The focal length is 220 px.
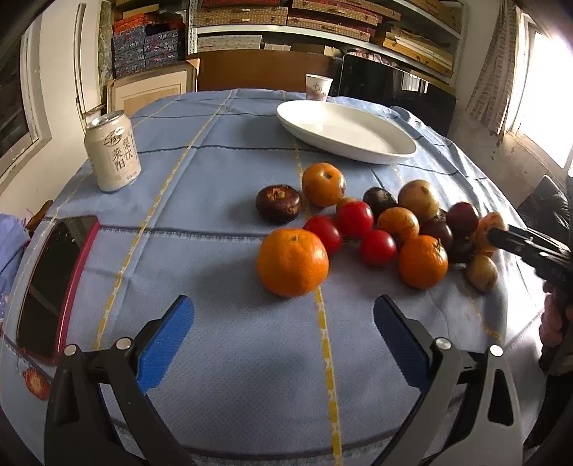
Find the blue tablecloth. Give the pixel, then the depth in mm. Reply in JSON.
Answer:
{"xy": [222, 186], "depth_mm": 227}

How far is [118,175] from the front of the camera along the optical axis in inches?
7.82

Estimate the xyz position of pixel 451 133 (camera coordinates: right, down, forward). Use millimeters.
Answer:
(1326, -810, 1219)

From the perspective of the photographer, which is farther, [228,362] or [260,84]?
[260,84]

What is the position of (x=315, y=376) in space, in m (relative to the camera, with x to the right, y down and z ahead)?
(0.019, 0.082, 0.108)

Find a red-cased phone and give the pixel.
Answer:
(54, 287)

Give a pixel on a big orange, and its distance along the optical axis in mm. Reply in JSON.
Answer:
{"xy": [292, 262], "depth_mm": 128}

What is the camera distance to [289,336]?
0.418 feet

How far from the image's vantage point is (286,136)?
332 millimetres

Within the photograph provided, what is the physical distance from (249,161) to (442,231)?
23.5 centimetres

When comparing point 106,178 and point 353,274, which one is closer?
point 353,274

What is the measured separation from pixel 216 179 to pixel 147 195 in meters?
0.083

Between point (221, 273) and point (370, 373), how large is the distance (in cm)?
12.3

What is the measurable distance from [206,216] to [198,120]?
0.943 feet

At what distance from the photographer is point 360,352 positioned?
4.72 inches

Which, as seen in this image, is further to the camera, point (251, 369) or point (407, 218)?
point (407, 218)

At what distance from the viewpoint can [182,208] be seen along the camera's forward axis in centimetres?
20.0

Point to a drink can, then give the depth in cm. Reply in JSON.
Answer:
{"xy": [113, 151], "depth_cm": 17.6}

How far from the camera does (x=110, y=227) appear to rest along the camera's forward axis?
0.568 ft

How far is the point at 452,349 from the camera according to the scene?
0.055m

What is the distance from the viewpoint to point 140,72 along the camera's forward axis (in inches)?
34.39
